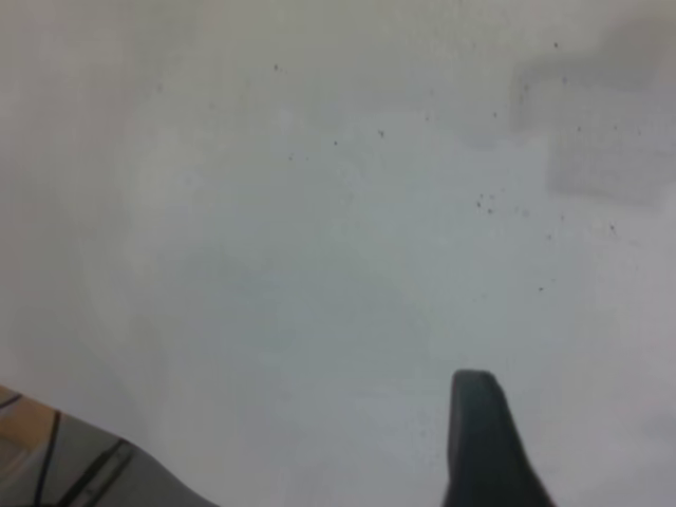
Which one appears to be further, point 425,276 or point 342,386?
point 342,386

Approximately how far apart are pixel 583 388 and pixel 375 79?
137 mm

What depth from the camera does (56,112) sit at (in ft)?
0.87

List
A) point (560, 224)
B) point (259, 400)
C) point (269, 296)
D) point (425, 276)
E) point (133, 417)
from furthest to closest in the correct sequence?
point (133, 417) → point (259, 400) → point (269, 296) → point (425, 276) → point (560, 224)

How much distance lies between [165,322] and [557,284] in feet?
0.59

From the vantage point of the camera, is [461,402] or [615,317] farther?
[615,317]

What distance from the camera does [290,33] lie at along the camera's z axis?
0.698ft

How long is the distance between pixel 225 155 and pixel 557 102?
12.1 centimetres

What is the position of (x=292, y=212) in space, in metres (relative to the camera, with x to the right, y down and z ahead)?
(-0.016, -0.018, 0.249)

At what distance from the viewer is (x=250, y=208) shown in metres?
0.26

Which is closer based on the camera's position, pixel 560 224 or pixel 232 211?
pixel 560 224

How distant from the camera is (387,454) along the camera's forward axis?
0.30 metres

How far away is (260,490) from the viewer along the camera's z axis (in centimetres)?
35.1

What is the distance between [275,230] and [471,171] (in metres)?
0.08

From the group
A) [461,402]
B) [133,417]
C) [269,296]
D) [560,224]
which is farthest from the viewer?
[133,417]

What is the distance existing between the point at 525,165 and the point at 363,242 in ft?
0.22

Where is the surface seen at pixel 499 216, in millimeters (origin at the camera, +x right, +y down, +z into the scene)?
(57, -15, 219)

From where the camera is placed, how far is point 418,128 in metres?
0.21

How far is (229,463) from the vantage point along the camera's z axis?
34.8cm

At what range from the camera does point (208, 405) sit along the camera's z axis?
1.080 ft

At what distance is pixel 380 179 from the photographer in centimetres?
22.8

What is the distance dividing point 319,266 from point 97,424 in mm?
200

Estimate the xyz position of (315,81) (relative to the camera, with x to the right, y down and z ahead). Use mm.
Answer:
(-6, -60, 218)
